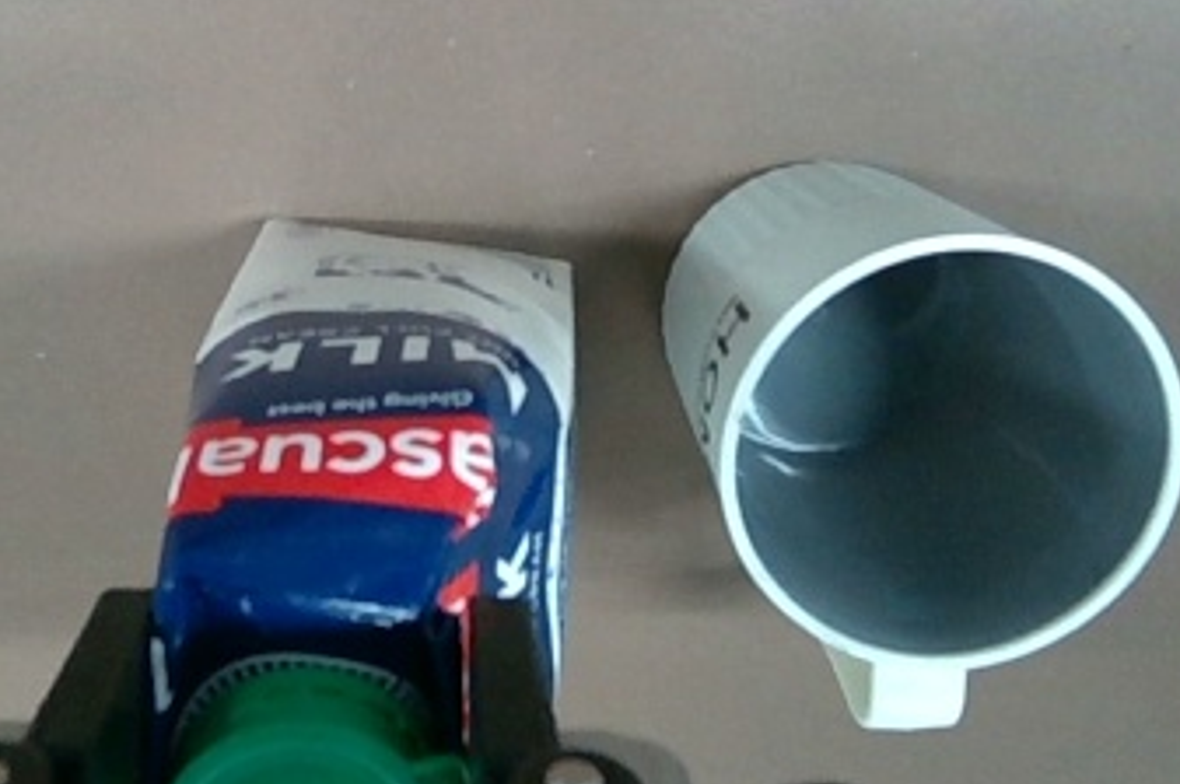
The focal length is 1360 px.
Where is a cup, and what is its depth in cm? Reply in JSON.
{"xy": [933, 404], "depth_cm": 32.5}
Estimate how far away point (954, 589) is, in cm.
26.7
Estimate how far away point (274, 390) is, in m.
0.19
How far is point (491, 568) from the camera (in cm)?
16.7
